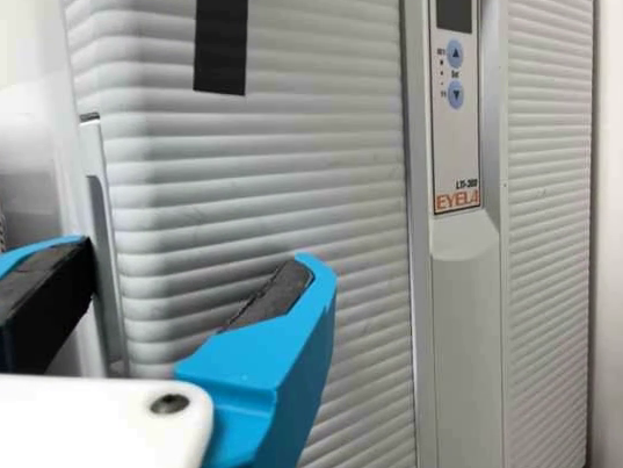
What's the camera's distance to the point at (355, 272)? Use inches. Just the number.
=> 6.0
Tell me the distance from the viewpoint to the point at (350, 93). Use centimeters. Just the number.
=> 14.4
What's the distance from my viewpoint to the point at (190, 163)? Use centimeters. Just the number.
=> 11.4
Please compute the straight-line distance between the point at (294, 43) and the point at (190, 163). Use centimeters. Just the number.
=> 4.3
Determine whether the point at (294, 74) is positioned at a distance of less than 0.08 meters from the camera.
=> no
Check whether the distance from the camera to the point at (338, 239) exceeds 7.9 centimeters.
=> yes
